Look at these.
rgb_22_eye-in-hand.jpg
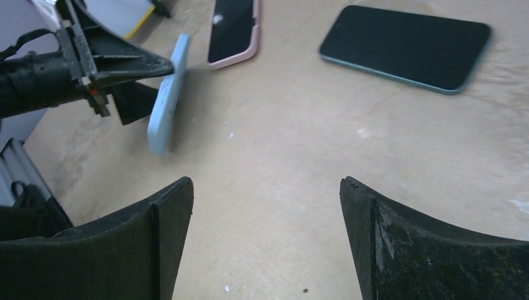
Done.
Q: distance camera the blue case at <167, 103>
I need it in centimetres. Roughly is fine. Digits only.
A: 30
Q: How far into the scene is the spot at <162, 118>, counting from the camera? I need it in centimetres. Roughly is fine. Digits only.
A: 29
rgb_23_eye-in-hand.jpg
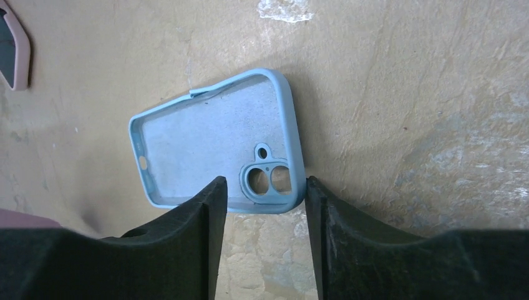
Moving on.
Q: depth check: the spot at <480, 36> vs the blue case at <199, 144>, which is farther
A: blue case at <199, 144>
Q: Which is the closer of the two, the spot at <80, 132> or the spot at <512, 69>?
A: spot at <512, 69>
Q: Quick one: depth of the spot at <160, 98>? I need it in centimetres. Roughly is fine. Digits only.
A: 21
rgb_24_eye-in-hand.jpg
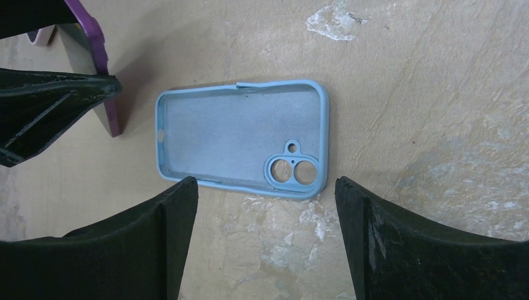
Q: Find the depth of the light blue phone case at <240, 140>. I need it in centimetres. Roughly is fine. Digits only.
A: 20
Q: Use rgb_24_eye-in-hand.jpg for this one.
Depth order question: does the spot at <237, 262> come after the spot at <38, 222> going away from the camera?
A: no
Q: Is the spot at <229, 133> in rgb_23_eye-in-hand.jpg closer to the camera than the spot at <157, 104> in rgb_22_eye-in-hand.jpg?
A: yes
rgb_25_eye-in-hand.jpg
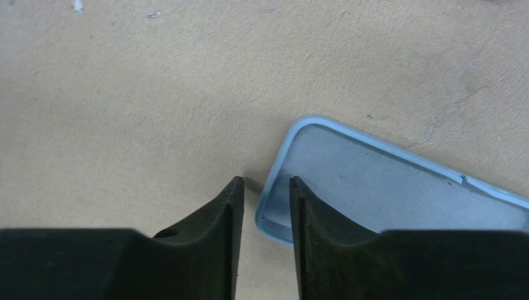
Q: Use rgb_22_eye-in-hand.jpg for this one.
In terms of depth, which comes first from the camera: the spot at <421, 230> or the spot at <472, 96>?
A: spot at <421, 230>
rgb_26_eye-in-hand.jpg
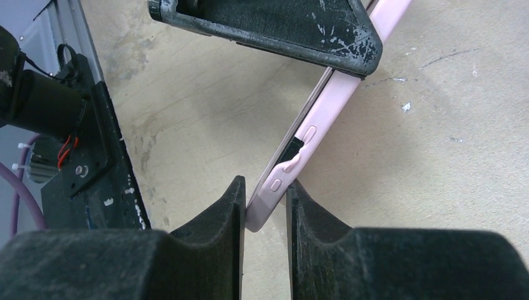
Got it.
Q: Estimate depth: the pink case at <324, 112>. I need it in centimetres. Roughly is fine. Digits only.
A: 12
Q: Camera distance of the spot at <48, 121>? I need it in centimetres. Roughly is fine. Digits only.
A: 29
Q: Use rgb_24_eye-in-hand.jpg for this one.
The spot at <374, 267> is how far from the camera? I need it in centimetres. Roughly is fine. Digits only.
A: 10
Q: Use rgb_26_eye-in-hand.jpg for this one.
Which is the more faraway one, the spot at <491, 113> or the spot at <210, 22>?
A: spot at <491, 113>
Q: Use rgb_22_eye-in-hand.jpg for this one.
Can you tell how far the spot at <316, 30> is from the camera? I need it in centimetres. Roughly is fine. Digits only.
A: 32
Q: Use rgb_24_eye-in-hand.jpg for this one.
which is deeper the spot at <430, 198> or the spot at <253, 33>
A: spot at <253, 33>
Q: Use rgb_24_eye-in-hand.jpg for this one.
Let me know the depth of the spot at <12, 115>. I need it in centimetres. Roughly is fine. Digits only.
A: 16
